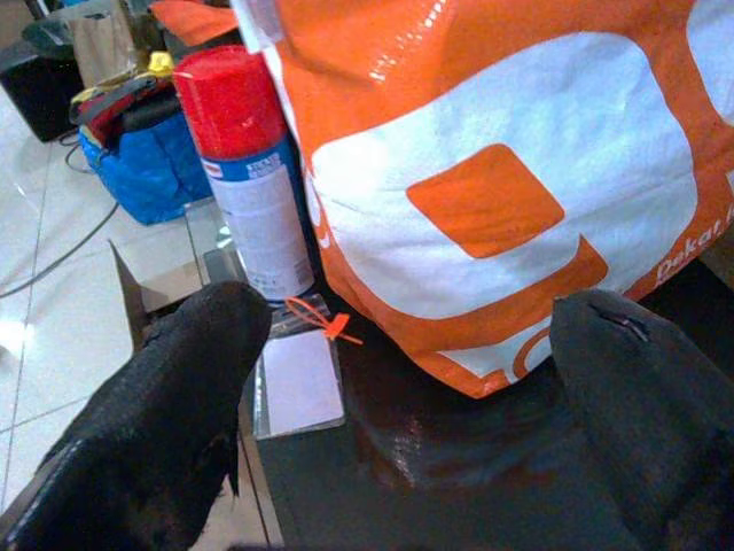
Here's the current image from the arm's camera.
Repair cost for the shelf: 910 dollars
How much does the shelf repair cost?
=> The shelf repair costs 910 dollars.
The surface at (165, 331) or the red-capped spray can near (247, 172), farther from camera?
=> The red-capped spray can near (247, 172).
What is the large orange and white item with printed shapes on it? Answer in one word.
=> Bag
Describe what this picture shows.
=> Two dark gripper fingers reach toward a dark surface holding a large orange and white bag, a red-capped can and a clear plastic tag with an orange tie, with a blue bag on the floor behind.
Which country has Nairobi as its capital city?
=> Nairobi is the capital of Kenya.
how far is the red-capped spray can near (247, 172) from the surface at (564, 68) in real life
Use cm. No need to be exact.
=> Approximately 20 cm.
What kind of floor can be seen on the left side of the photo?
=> The floor is covered in pale, glossy tiles.
